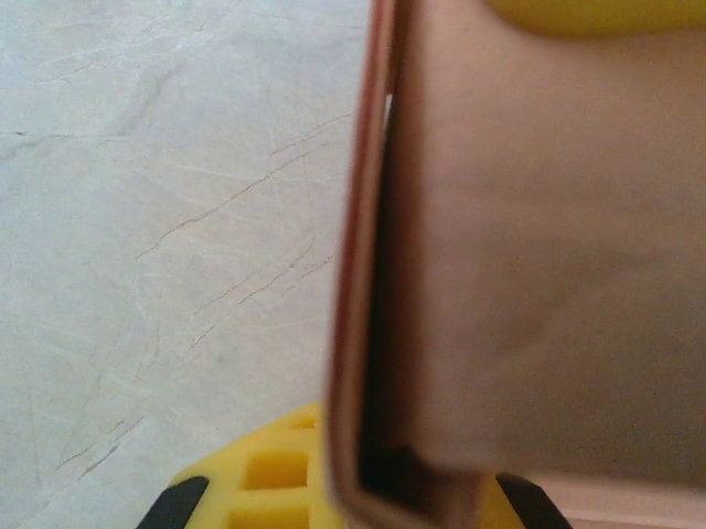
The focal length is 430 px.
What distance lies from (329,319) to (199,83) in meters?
0.105

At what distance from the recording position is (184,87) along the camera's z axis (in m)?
0.159

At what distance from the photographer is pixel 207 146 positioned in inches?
5.78

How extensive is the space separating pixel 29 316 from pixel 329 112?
115 mm

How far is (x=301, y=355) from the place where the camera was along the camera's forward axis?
116mm

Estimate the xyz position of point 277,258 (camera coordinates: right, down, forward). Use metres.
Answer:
(-0.021, -0.002, 0.129)

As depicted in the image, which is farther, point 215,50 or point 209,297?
point 215,50

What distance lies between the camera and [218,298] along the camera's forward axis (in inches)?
4.79

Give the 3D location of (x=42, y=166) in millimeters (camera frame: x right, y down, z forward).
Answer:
(-97, -31, 136)

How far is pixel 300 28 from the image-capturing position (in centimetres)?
18.3

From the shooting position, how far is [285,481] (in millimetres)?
72

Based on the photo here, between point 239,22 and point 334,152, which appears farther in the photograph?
point 239,22

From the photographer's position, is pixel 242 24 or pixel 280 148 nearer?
pixel 280 148

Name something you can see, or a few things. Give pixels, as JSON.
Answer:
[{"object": "paper box", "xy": [530, 255]}]

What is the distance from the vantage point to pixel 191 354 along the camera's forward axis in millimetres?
114

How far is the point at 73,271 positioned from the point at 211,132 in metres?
0.064

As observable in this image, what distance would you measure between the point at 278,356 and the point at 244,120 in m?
0.087

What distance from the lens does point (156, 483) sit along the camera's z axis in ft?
0.324
